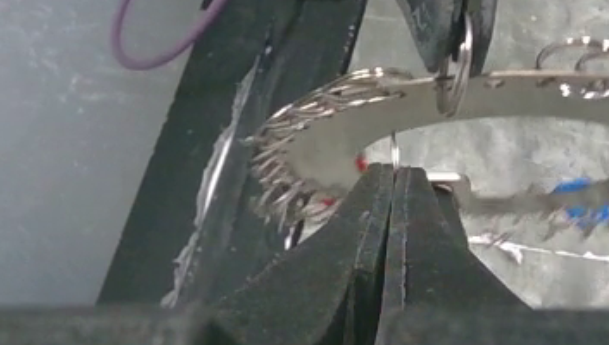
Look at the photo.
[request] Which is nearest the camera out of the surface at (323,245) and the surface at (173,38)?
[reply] The surface at (323,245) is the nearer one.
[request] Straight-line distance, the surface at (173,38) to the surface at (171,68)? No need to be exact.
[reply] That's roughly 25 mm.
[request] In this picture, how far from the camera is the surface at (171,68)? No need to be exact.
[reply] The surface at (171,68) sits about 551 mm away.
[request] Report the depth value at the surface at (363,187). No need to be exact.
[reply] Its depth is about 131 mm.
